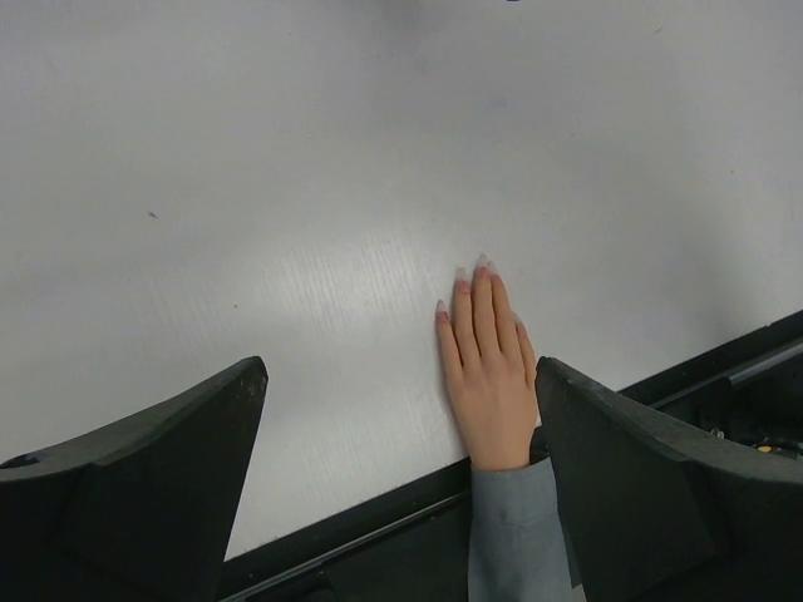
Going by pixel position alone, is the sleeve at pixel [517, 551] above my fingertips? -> no
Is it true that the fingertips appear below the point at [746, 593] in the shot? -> no
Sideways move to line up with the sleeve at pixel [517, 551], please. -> right by 3.8 inches
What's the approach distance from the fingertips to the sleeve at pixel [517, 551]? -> approximately 0.8 inches
